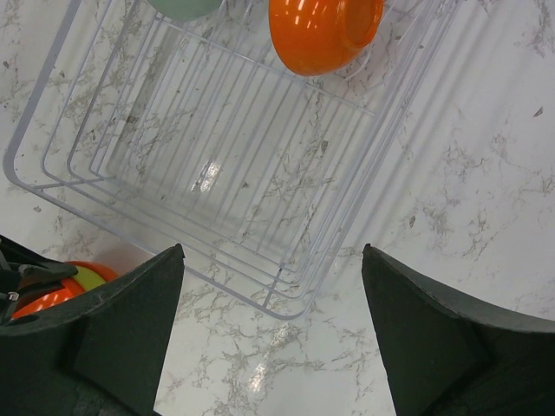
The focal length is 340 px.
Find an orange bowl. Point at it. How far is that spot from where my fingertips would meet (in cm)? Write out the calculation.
Where the fingertips would meet: pixel (271, 256), depth ≈ 14.9 cm
Orange bowl: pixel (318, 35), depth ≈ 27.8 cm
Forward = object depth - fingertip depth = 27.8 - 14.9 = 12.9 cm
Right of the fingertips ≈ 3.7 cm
Down from the fingertips ≈ -16.4 cm
Total distance = sqrt(forward^2 + right^2 + down^2) = sqrt(12.9^2 + 3.7^2 + (-16.4)^2) = 21.2 cm
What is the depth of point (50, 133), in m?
0.43
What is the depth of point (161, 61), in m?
0.41
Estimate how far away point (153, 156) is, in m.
0.41
